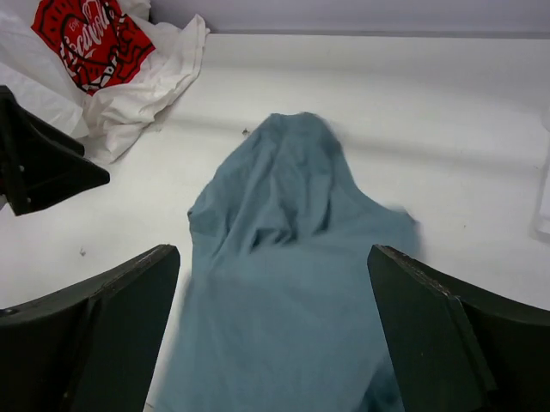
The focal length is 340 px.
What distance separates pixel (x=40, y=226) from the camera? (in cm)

65.5 centimetres

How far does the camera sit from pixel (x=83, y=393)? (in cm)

7.8 centimetres

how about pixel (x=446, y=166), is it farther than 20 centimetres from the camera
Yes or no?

yes

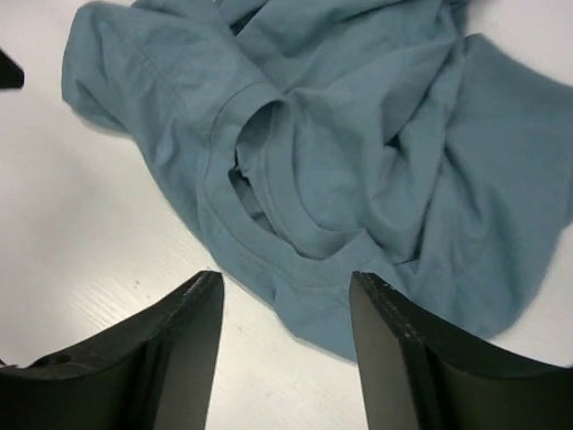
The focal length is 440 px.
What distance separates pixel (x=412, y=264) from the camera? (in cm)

32.6 centimetres

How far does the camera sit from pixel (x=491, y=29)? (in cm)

37.3 centimetres

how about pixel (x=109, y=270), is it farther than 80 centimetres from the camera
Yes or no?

no

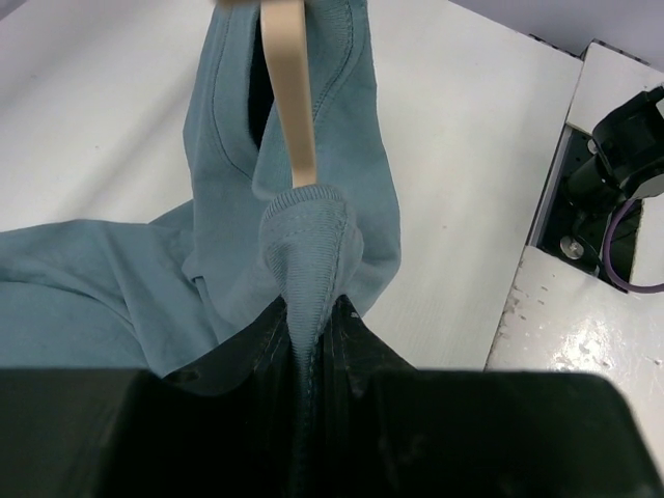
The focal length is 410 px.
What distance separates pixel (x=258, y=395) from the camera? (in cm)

7.0 centimetres

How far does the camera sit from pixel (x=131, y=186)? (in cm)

43.7 centimetres

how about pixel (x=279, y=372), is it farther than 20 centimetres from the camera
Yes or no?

no

